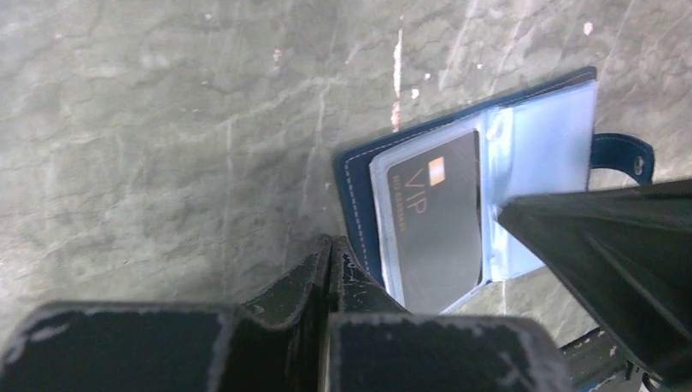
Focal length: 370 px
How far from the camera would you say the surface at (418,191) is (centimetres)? 16.2 centimetres.
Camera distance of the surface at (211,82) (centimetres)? 11.6 centimetres.
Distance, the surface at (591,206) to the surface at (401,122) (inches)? 3.2 inches.
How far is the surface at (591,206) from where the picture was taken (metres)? 0.141 metres.
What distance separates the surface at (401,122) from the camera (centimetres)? 15.2 centimetres.
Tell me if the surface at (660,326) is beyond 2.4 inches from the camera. Yes.
